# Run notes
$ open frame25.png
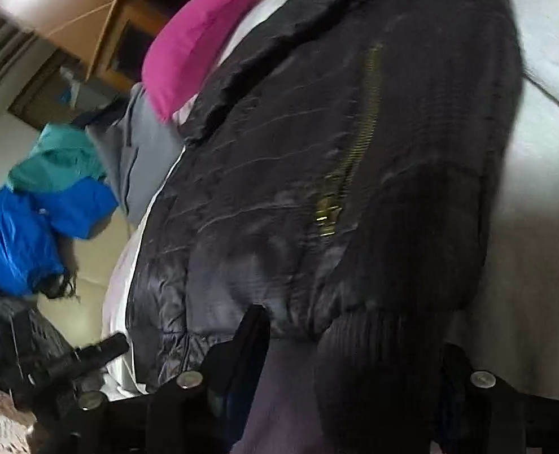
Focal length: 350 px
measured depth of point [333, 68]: 239 mm
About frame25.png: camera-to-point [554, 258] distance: 90 mm
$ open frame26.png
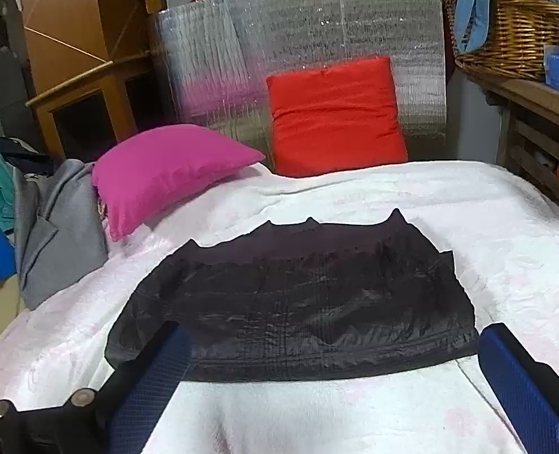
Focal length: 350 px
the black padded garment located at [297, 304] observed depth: 457 mm
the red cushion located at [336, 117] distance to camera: 1017 mm
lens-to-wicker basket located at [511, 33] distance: 577 mm
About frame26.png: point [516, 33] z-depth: 570 mm
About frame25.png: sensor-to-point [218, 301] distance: 194 mm
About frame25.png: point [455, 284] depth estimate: 95 mm
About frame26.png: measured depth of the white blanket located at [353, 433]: 338 mm
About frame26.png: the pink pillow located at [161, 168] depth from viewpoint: 762 mm
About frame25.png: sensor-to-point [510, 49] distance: 111 mm
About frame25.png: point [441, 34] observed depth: 140 mm
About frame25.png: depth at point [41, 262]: 747 mm
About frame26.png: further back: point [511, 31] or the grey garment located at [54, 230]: The grey garment located at [54, 230]
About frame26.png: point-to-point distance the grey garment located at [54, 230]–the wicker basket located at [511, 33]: 1235 mm
